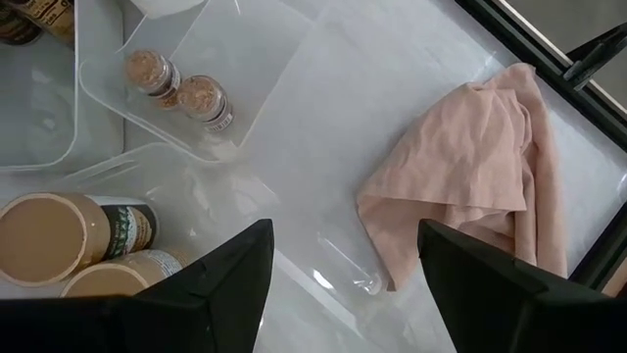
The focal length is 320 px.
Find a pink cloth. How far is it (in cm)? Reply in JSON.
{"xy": [480, 168], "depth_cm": 27.4}
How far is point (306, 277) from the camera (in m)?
0.317
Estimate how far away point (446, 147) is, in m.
0.285
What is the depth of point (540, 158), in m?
0.302
